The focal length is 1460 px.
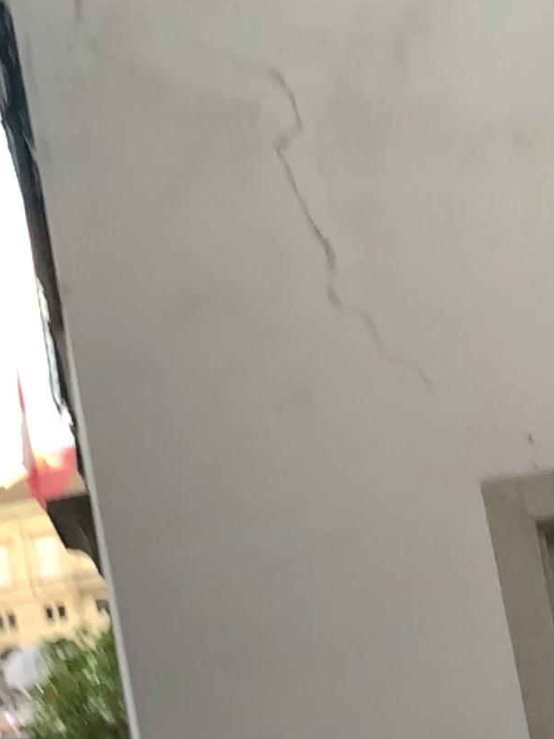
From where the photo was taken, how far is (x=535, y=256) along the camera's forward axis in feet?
15.7

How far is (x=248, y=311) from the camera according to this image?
4.73 m

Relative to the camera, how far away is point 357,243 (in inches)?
188

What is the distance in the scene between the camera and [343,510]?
15.1 feet

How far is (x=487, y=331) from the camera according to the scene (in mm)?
4736

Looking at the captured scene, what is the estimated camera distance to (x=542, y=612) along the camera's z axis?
4.63 m

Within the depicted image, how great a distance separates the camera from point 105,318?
4724mm

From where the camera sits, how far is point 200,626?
454 cm

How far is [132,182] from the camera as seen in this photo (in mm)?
4822
